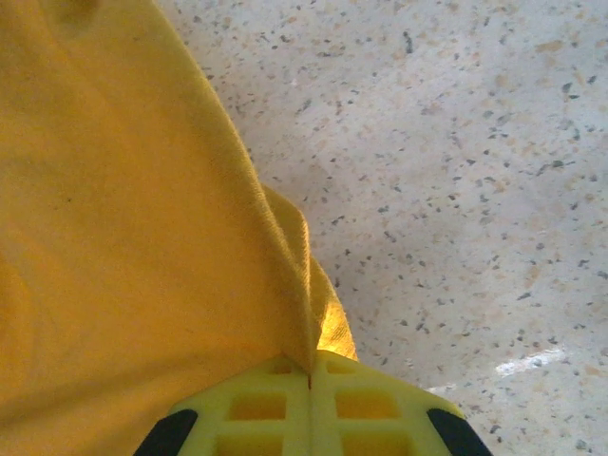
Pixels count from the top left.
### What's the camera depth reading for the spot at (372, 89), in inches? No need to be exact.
5 inches.

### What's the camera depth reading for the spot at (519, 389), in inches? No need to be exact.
5 inches.

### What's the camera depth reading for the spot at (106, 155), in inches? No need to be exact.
6 inches.

